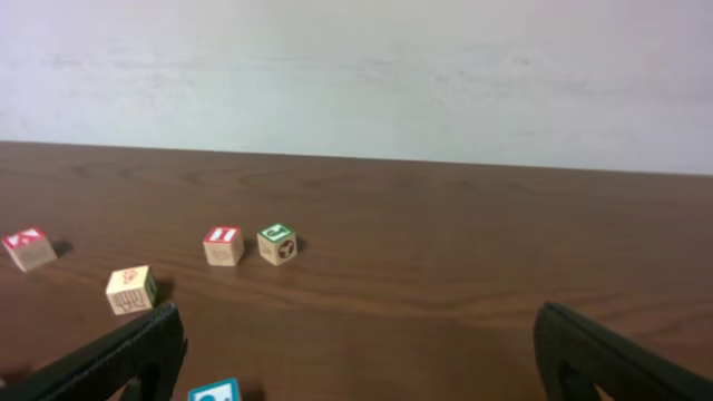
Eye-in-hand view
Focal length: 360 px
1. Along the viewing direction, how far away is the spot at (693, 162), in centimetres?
Approximately 57.2 centimetres.
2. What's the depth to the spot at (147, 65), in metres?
0.636 metres, roughly.
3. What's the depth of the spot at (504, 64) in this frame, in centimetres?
55.1 centimetres.
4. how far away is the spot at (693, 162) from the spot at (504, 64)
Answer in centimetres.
Somewhere around 34.6 centimetres.
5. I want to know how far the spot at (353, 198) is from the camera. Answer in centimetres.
Looks like 50.6 centimetres.
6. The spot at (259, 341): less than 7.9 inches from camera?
No.
